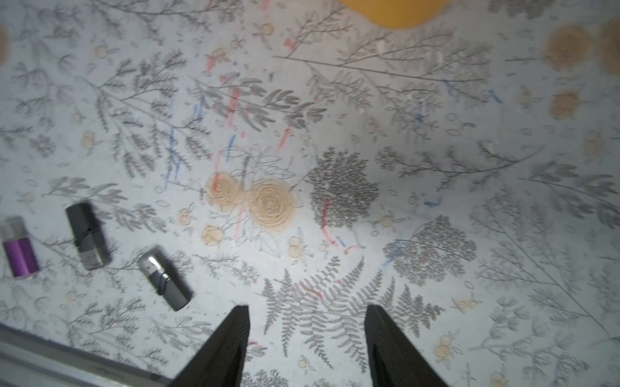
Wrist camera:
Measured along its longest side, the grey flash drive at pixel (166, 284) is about 5.4cm.
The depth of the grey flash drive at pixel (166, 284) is 18.7cm.
